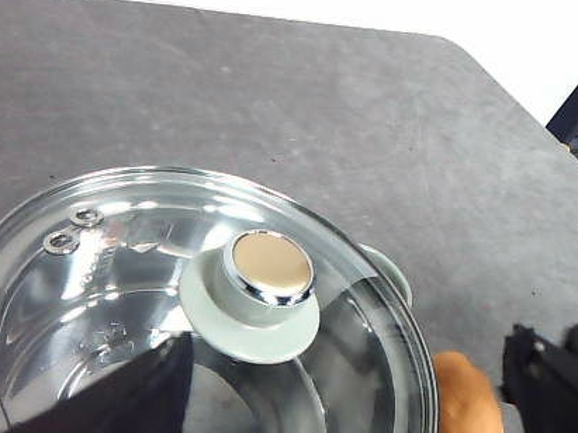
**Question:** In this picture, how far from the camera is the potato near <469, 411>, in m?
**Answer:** About 0.468 metres.

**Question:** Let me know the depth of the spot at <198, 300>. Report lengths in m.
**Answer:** That's 0.300 metres.

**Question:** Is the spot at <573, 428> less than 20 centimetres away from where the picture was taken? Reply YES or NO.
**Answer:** YES.

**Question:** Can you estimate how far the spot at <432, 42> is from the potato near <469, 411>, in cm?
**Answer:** 82.5 centimetres

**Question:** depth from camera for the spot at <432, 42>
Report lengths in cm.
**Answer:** I'd say 114.0 centimetres.

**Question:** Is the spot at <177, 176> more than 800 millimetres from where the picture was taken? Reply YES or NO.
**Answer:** NO.

